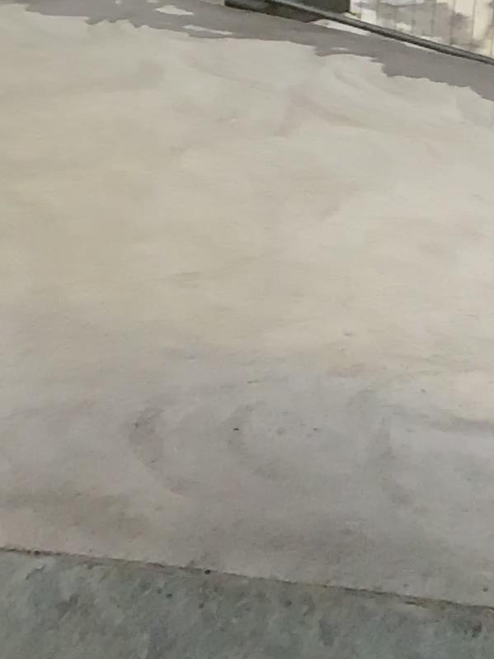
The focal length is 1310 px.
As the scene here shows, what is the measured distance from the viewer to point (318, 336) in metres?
3.09

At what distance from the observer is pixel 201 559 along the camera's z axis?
2.28 meters

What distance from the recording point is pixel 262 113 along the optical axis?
4.70 metres

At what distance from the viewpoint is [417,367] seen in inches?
117

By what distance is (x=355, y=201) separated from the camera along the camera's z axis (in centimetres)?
390

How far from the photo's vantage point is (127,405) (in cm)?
276

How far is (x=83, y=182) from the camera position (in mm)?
4023

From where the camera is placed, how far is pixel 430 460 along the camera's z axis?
8.56 ft
